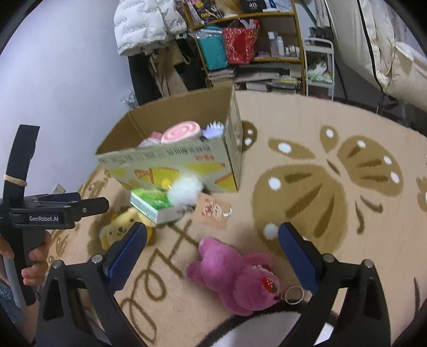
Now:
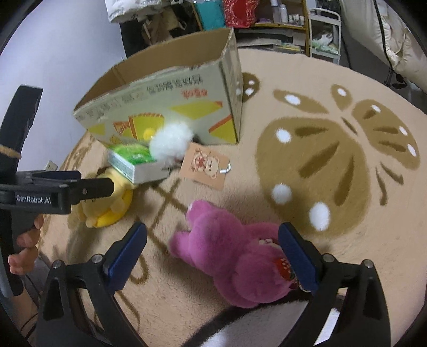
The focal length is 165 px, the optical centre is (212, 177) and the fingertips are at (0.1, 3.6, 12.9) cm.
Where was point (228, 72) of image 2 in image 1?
[230, 140]
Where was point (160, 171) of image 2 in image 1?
[175, 213]
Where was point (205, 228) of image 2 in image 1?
[212, 257]
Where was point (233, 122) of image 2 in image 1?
[233, 177]
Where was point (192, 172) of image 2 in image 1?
[202, 217]
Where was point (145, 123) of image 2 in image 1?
[163, 174]
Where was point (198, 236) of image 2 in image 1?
[207, 263]
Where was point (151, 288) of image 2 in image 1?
[168, 304]
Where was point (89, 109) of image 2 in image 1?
[114, 157]
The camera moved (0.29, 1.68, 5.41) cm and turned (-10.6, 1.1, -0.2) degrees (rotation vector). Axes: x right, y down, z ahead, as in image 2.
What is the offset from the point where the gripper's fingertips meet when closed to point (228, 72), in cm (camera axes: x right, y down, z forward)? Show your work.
Same point in image 1: (230, 140)
Lens distortion: too large to triangulate
Depth by eye ≈ 13.0 cm
Right of the camera ≈ 1.5 cm
Down from the camera ≈ -9.7 cm
Offset = (right, down, depth) - fingertips = (1.5, -9.7, 13.0) - (0.1, 3.6, 12.9) = (1.4, -13.3, 0.1) cm
Would the fingertips close on that exact spot? no
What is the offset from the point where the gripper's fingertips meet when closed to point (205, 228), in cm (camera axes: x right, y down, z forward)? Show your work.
Same point in image 1: (212, 257)
Lens distortion: small
Corrected for the turn = (212, 257) rotated by (10.6, -1.1, 0.2) degrees = (209, 222)
Shift in y = 222 - 228 = -6 px, too small to triangulate
Depth by eye ≈ 12.2 cm
Right of the camera ≈ -0.5 cm
Down from the camera ≈ 4.0 cm
Offset = (right, down, depth) - fingertips = (-0.5, 4.0, 12.2) - (0.1, 3.6, 12.9) = (-0.6, 0.4, -0.7) cm
Would the fingertips close on that exact spot? yes
